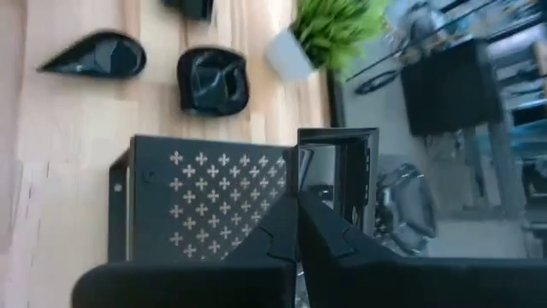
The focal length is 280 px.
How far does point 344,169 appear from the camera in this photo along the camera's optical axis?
0.136 m

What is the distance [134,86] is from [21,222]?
0.505ft

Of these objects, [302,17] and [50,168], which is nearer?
[50,168]

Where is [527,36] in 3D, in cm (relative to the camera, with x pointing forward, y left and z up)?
(203.4, -190.1, 88.0)

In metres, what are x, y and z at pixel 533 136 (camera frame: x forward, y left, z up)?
(2.122, -2.034, 0.146)

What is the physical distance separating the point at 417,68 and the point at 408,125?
18.50 inches

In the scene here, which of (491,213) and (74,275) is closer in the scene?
(74,275)

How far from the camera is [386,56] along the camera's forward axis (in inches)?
88.94

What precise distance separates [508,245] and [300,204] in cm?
436.6

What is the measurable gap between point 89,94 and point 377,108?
207.7 centimetres

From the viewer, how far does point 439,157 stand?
252.4 cm

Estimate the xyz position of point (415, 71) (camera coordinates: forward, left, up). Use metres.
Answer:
(2.285, -1.204, 0.697)

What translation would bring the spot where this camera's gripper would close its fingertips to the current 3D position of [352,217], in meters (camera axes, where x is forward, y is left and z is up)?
(0.023, -0.028, -0.011)

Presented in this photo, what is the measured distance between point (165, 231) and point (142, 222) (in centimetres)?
1.4

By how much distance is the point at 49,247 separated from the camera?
230 millimetres

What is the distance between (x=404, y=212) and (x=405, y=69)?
96.71 inches

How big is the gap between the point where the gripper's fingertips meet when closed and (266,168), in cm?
9.6

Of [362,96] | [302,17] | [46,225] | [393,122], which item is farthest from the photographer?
[393,122]

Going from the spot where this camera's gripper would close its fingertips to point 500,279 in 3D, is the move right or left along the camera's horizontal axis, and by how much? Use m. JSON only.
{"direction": "right", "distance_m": 0.019}

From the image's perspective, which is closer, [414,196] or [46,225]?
[46,225]

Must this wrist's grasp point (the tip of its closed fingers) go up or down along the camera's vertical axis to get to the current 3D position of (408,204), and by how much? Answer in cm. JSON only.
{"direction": "down", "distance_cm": 3.0}

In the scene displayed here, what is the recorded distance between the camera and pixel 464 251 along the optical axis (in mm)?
2559

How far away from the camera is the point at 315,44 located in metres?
0.324

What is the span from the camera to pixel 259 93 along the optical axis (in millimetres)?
385

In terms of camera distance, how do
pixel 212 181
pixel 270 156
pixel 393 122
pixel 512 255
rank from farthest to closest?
pixel 512 255
pixel 393 122
pixel 270 156
pixel 212 181

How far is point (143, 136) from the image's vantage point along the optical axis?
15.8 cm

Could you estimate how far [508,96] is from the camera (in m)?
2.241
